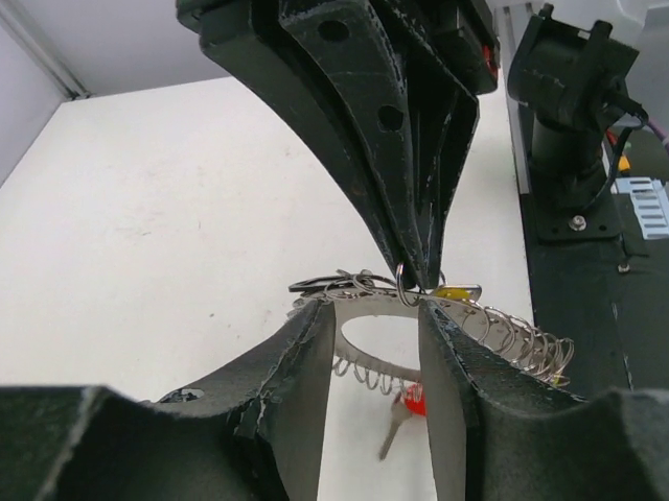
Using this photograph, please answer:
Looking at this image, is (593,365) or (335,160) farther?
(593,365)

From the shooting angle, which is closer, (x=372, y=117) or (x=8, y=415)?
(x=8, y=415)

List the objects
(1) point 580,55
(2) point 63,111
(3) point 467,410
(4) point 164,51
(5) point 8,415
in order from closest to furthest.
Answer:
(5) point 8,415
(3) point 467,410
(1) point 580,55
(4) point 164,51
(2) point 63,111

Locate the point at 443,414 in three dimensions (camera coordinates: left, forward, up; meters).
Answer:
(-0.023, 0.091, -0.034)

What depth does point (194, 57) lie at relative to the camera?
0.717 metres

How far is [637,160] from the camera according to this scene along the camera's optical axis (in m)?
0.408

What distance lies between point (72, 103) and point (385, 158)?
0.797 m

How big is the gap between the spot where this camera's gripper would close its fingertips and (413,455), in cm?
21.8

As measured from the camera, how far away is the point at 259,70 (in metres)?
0.130

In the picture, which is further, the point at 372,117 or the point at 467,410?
the point at 372,117

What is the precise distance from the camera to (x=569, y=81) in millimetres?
318

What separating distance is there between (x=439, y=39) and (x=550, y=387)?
11.5cm

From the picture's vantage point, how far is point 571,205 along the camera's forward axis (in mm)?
388

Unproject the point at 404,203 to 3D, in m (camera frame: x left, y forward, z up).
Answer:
(-0.024, 0.156, 0.016)

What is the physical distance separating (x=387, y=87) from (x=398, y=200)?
4.2cm

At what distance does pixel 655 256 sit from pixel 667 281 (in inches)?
0.97

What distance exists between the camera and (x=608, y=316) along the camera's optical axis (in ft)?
1.091

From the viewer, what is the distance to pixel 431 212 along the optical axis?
178 mm

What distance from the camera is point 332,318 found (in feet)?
0.475

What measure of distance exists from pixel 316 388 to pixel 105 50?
0.787m

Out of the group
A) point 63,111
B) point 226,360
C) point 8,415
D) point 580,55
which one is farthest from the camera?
point 63,111

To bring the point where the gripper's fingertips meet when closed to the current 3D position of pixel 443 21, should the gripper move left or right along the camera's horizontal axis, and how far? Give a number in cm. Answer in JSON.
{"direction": "right", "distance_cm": 2.1}

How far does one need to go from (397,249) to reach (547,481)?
0.131 metres

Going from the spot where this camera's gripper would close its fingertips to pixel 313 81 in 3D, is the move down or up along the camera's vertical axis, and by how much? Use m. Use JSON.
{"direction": "up", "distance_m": 0.069}

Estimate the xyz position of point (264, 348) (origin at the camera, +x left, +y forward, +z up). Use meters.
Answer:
(0.015, 0.102, -0.022)

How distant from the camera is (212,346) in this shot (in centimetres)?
42.3

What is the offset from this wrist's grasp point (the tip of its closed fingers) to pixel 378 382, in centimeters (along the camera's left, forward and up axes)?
(-2.2, 20.7, -8.4)
